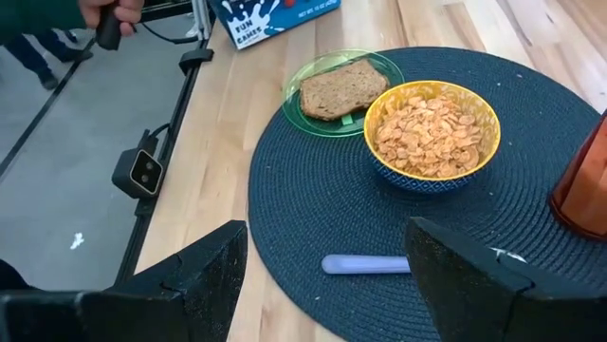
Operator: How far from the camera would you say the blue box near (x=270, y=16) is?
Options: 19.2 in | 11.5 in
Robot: 19.2 in
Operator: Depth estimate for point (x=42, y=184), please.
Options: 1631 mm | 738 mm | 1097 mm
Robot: 1631 mm
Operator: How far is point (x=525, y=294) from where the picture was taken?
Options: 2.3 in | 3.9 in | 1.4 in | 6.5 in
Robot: 2.3 in
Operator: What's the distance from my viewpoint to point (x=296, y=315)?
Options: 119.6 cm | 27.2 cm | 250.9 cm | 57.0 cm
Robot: 27.2 cm
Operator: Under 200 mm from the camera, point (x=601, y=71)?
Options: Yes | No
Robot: No
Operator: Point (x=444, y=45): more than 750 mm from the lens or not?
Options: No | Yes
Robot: No
